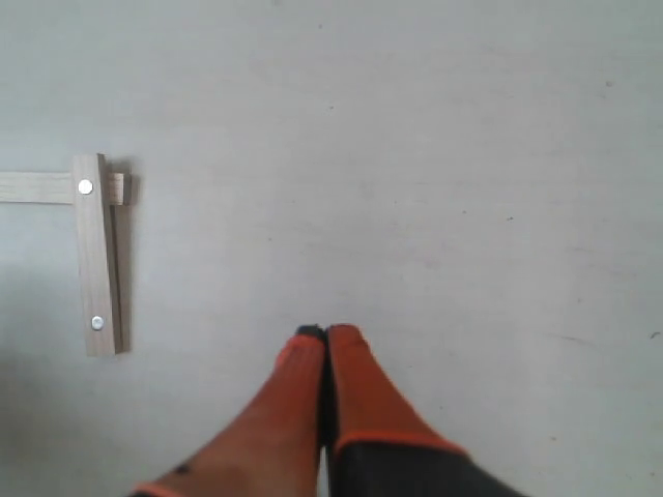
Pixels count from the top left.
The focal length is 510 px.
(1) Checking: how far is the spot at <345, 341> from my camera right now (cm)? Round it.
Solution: 11 cm
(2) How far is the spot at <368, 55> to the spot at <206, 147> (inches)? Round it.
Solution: 4 in
